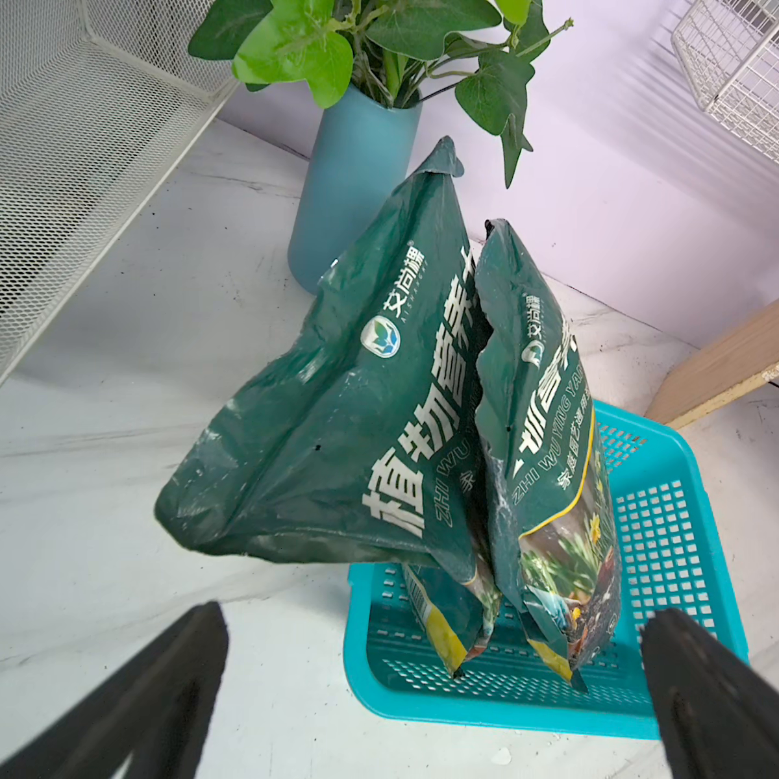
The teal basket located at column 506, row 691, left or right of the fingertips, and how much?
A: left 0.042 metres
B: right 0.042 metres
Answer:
B
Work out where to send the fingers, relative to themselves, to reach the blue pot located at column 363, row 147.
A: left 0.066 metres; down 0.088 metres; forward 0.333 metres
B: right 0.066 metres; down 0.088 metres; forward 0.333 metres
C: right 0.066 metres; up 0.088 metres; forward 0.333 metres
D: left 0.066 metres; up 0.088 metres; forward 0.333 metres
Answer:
D
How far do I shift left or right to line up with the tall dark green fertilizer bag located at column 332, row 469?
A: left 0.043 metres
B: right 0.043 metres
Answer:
A
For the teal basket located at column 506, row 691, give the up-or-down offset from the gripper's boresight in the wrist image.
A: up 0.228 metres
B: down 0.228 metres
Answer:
B
